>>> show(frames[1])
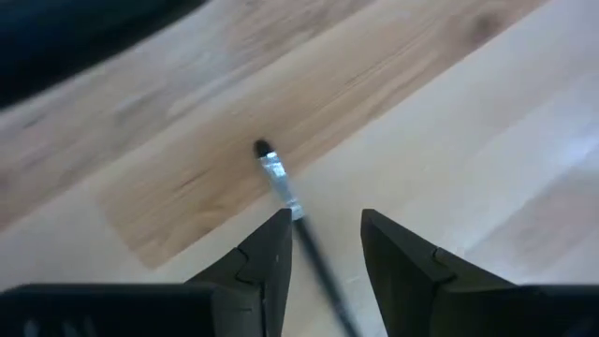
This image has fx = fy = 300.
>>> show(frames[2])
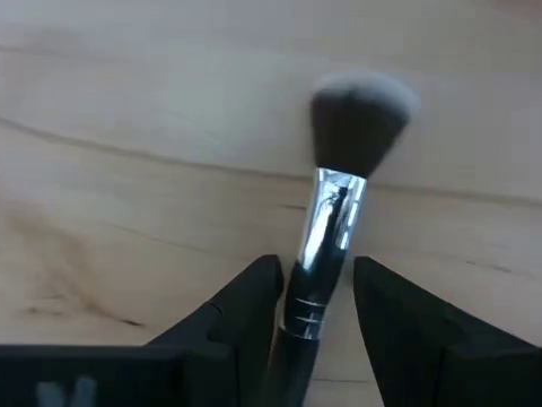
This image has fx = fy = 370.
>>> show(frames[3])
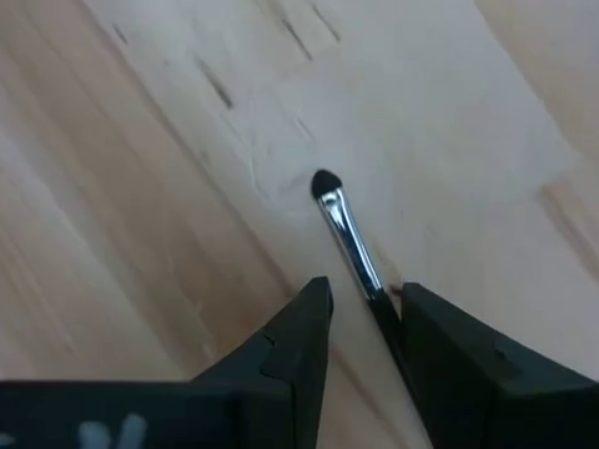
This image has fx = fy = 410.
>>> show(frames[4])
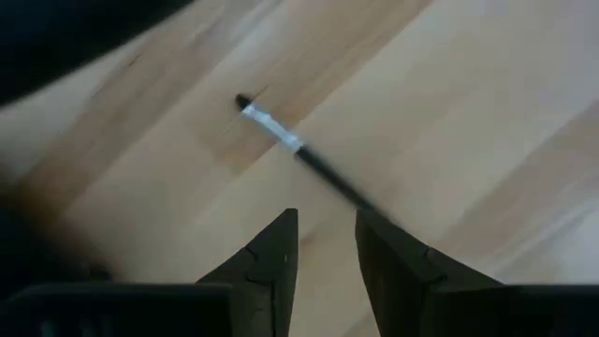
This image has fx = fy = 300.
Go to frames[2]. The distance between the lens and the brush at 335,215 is 9.3 centimeters.
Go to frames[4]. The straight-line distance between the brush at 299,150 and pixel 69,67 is 10.8 centimeters.
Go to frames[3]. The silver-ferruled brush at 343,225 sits 10.3 centimeters from the camera.
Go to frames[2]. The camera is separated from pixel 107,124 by 9.2 centimeters.
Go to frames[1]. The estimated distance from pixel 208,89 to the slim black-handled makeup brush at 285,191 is 5.2 centimeters.
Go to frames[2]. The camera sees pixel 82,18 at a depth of 9.0 centimeters.
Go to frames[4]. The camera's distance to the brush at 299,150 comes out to 14.4 centimeters.
